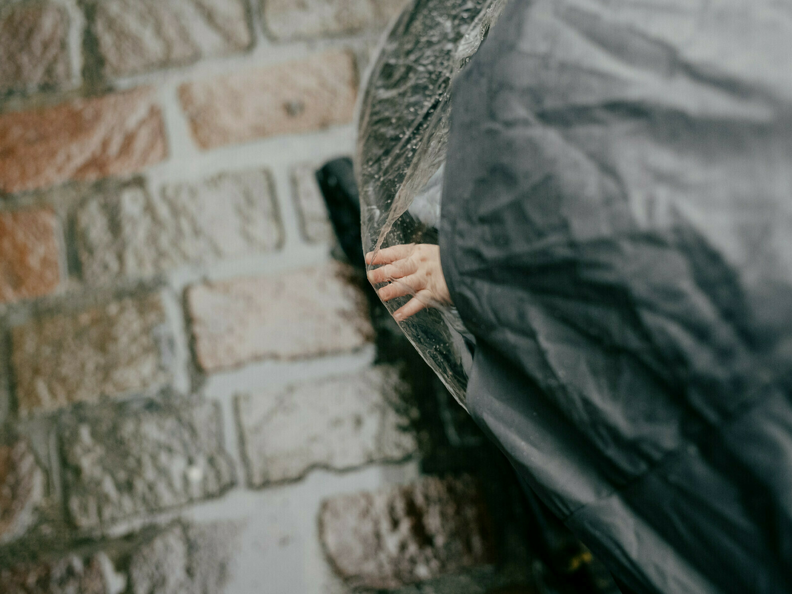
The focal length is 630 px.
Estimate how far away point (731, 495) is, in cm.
28.6
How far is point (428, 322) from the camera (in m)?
0.399
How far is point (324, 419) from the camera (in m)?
0.604
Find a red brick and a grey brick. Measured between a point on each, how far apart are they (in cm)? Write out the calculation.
Red brick: at (273, 100), depth ≈ 65.3 cm
Grey brick: at (177, 225), depth ≈ 63.3 cm
Difference in the image plane ≈ 16.1 cm
Depth difference = 65.3 - 63.3 = 2.0 cm
Distance = √(difference in the image plane² + depth difference²) = √(16.1² + 2.0²) = 16.2 cm
